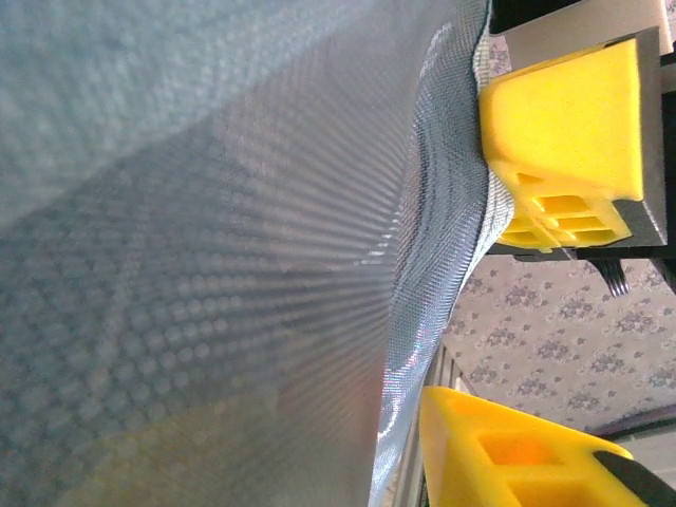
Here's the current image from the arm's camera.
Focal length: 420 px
how far the surface at (471, 116) from the surface at (470, 241)
Answer in cm. Return JSON.
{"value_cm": 2.7}
dist the surface at (410, 237) to the surface at (587, 463)? Answer in cm. Return JSON.
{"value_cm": 4.5}
If I'm looking through this camera, how far away is the surface at (410, 237)? Answer in cm. Return JSON.
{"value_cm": 7.9}
When you look at this picture and think about how far things are from the camera, which would you say is nearer, the surface at (537, 409) or the surface at (587, 463)? Return JSON.
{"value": "surface at (587, 463)"}
What's the camera's distance to the surface at (445, 127)? Answer in cm. Return JSON.
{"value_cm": 8.1}
Please report the distance between the lens and the surface at (470, 241). Answer in cm. Return JSON.
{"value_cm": 9.3}
At what distance from the camera does the surface at (471, 116) appear? Answer in cm. Return JSON.
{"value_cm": 8.5}
